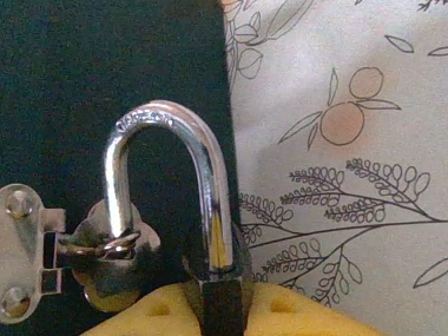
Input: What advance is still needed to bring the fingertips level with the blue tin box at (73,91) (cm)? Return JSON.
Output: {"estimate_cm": 1.9}
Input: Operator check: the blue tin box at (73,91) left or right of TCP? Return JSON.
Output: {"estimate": "left"}
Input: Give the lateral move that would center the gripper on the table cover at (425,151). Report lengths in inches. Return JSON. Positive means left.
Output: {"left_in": -1.7}
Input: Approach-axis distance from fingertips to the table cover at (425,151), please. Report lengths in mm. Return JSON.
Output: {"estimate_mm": 17}
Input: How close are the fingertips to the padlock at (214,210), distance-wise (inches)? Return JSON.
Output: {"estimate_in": 1.1}
